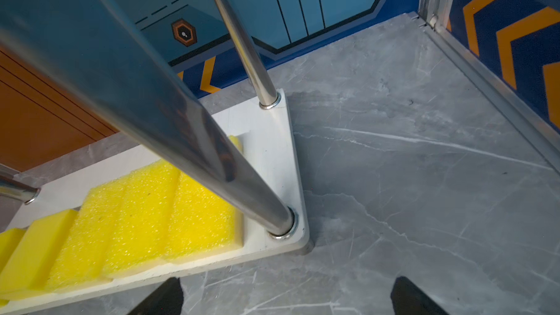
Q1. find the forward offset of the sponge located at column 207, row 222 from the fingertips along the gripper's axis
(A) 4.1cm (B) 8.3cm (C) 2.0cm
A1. (B) 8.3cm

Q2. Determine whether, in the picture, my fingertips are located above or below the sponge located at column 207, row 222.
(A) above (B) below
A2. (B) below

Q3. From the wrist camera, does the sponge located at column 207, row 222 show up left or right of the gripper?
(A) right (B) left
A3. (B) left

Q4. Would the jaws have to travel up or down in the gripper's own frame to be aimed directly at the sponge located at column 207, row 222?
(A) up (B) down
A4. (B) down

